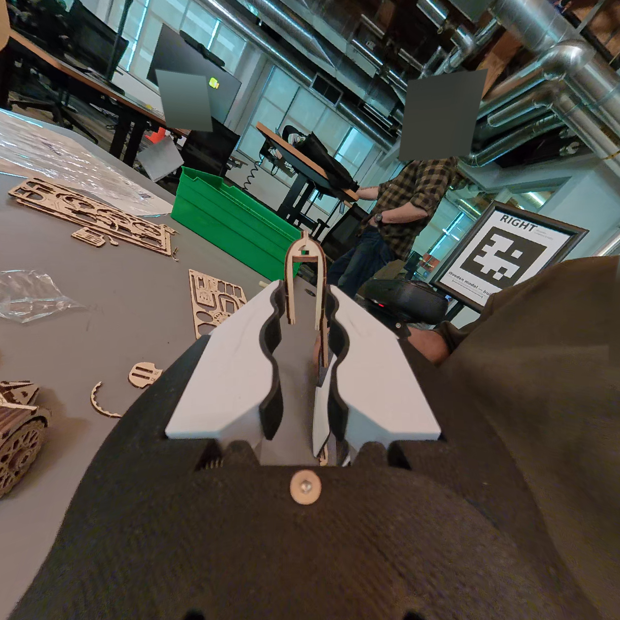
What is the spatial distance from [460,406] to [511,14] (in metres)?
3.10

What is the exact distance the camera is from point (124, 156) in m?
2.71

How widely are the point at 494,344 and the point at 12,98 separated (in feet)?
14.27

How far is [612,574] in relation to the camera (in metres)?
0.16

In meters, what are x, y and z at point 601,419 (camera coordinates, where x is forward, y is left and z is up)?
(0.200, -0.225, -0.084)

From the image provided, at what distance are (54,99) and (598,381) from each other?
452.7 cm

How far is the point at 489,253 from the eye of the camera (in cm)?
79.0

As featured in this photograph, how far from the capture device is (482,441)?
0.204 feet

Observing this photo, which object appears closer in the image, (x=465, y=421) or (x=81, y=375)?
(x=465, y=421)

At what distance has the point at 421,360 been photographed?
0.09 metres

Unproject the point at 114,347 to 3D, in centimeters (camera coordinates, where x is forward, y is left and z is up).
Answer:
(22.3, 16.7, -3.2)

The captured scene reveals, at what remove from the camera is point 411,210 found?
5.083 feet

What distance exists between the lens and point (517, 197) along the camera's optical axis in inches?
135.78

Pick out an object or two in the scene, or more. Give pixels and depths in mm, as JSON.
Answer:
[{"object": "grey table", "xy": [100, 302], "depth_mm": 254}, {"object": "green bin", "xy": [231, 221], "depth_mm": 526}, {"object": "built wooden model", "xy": [16, 446], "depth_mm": 121}]

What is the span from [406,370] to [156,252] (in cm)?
41.7

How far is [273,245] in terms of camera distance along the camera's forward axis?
538 mm

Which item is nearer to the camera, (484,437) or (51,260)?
(484,437)

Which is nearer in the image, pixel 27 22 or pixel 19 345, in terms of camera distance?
pixel 19 345
